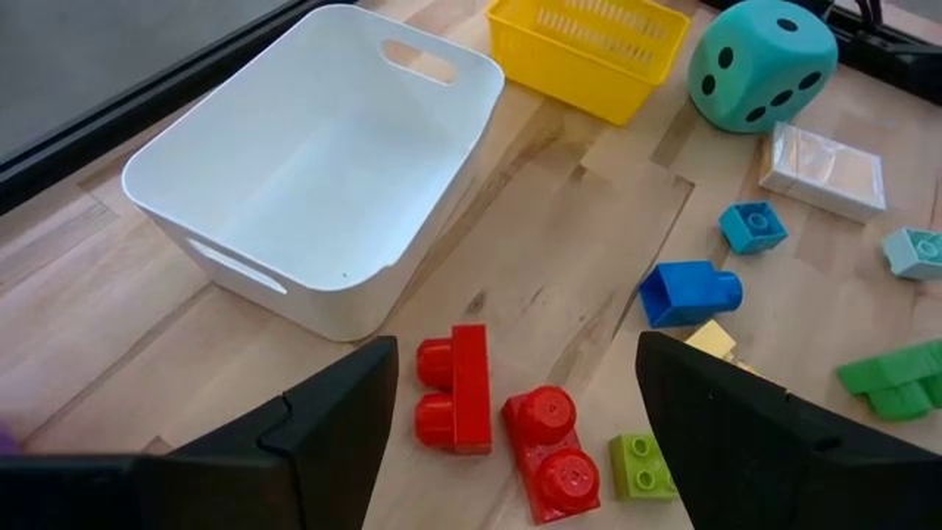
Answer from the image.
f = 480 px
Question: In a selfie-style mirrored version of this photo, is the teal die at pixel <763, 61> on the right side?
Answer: No.

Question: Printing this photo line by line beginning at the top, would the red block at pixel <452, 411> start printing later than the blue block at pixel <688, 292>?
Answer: Yes.

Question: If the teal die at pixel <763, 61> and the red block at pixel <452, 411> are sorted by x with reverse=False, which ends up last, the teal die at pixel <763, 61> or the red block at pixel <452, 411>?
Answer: The teal die.

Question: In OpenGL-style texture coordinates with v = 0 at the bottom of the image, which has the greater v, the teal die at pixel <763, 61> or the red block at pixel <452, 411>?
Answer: The teal die.

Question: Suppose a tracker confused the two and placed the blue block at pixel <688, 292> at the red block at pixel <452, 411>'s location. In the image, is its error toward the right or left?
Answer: Left.

